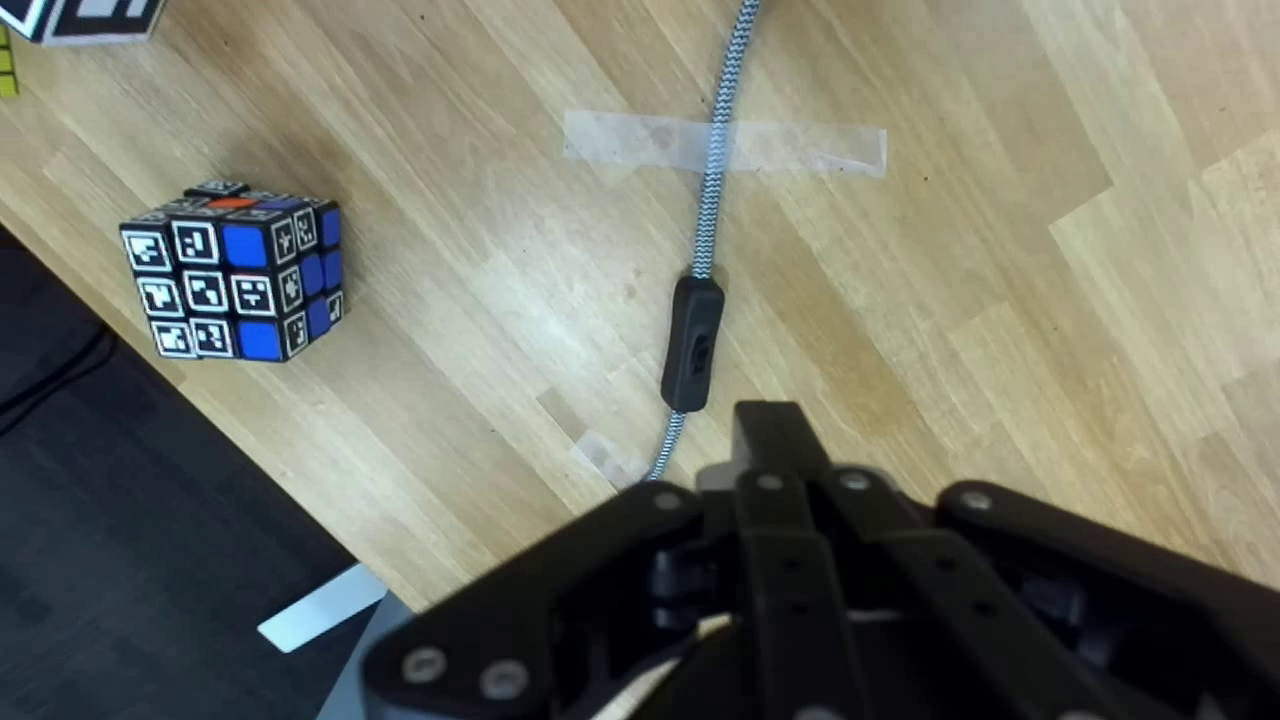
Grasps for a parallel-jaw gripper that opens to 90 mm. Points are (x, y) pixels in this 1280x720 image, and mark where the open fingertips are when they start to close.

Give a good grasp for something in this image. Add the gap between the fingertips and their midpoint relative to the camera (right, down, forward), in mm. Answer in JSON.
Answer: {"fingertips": [[178, 171], [327, 352]], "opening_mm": 88, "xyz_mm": [-154, -39, 296]}

